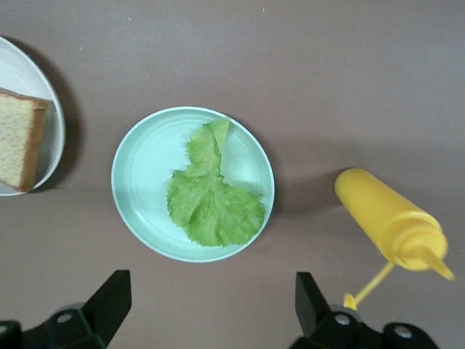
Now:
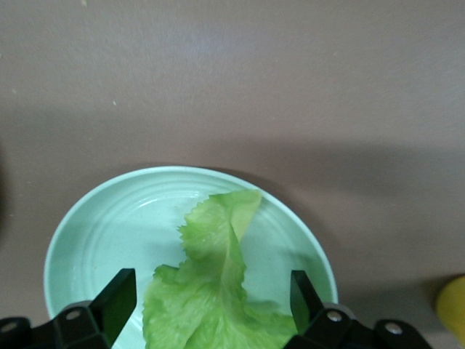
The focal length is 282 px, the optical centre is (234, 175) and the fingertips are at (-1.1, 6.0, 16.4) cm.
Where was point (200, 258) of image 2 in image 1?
[198, 162]
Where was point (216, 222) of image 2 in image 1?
[206, 140]
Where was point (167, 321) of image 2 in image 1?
[181, 198]
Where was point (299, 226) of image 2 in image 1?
[253, 140]
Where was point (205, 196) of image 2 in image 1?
[200, 125]
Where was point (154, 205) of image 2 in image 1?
[171, 133]
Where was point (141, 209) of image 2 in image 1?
[164, 136]
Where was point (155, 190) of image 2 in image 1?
[171, 123]
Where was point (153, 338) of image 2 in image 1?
[174, 208]
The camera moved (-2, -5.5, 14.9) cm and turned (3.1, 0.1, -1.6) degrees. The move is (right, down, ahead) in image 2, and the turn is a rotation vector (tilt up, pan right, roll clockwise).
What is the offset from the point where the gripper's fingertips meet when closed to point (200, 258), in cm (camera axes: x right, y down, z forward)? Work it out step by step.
In image 1: (198, 162)
Lens distortion: small
Without the rotation = (198, 162) rotated by (-3.1, -0.1, 1.6) degrees = (198, 176)
Disparity in y = 176 - 258 = -82 px
Pixels from centre = 176 - 175 = 1 px
Depth = (focal length * move down - pixels from centre * move ahead) / disparity = (282 * (-5.5) - 1 * 14.9) / (-82) = (-1551 - 14.9) / (-82) = -1565.9 / (-82) = 19.1 cm
Right of the camera = (x - centre x) * depth / focal length = (200 - 234) * 19.1 / 282 = -2.3 cm
Down from the camera = (y - centre y) * depth / focal length = (258 - 175) * 19.1 / 282 = 5.6 cm
Offset = (right, down, depth) - fingertips = (-2.3, 5.6, 19.1) - (-1.1, 6.0, 16.4) = (-1.2, -0.4, 2.7) cm
Between the fingers? no
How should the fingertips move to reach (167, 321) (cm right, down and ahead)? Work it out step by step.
In image 1: (181, 198)
Lens distortion: small
Without the rotation = (181, 198) rotated by (-3.1, -0.1, 1.6) degrees = (179, 212)
Disparity in y = 212 - 321 = -109 px
Pixels from centre = 212 - 175 = 37 px
Depth = (focal length * move down - pixels from centre * move ahead) / disparity = (282 * (-5.5) - 37 * 14.9) / (-109) = (-1551 - 551.3) / (-109) = -2102.3 / (-109) = 19.3 cm
Right of the camera = (x - centre x) * depth / focal length = (167 - 234) * 19.3 / 282 = -4.6 cm
Down from the camera = (y - centre y) * depth / focal length = (321 - 175) * 19.3 / 282 = 10.0 cm
Offset = (right, down, depth) - fingertips = (-4.6, 10.0, 19.3) - (-1.1, 6.0, 16.4) = (-3.5, 4.0, 2.9) cm
Between the fingers? no
